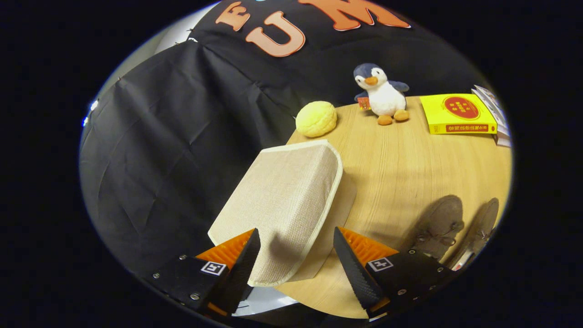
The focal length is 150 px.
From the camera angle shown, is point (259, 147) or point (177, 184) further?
point (259, 147)

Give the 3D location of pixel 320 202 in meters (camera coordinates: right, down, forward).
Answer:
(0.031, 0.048, 0.186)

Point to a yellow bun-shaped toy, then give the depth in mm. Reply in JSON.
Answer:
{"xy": [316, 119], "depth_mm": 502}

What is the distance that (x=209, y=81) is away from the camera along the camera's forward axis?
2.159 feet

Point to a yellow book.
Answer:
[457, 113]

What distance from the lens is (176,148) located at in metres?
0.590

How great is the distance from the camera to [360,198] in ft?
1.029

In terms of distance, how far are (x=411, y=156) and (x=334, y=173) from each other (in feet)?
0.794

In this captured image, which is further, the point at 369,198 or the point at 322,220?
the point at 369,198

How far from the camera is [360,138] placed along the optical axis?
0.434 metres

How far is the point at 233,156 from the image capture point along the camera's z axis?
0.823 metres

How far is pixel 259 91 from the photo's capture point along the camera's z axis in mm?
805

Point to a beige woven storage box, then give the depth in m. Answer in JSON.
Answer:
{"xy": [285, 201], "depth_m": 0.189}

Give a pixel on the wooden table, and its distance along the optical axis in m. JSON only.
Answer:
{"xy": [410, 164], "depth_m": 0.279}

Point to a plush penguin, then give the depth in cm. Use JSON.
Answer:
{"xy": [382, 93], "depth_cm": 34.4}

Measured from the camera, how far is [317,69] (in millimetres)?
586

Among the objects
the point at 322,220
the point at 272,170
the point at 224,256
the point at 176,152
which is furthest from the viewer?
the point at 176,152

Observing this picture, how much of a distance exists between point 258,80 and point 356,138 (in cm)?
77.1

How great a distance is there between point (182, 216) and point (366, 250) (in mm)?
860

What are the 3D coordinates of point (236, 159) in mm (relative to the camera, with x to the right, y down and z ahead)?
(-354, -74, 835)

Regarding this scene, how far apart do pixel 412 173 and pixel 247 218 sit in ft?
1.155

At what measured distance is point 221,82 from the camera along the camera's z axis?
2.269 ft
